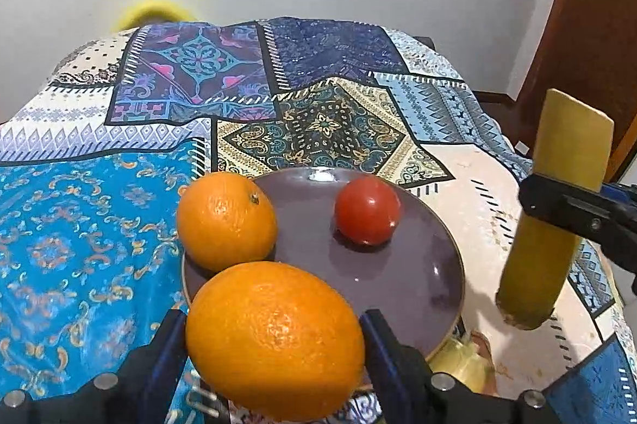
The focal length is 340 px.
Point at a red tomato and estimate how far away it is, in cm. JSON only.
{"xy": [367, 204], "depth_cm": 22.3}
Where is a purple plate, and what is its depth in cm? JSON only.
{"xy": [412, 278], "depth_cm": 22.4}
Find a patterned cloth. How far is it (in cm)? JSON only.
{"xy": [44, 268], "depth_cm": 20.0}
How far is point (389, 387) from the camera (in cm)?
8.1
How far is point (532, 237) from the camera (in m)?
0.116
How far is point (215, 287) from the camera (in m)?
0.103
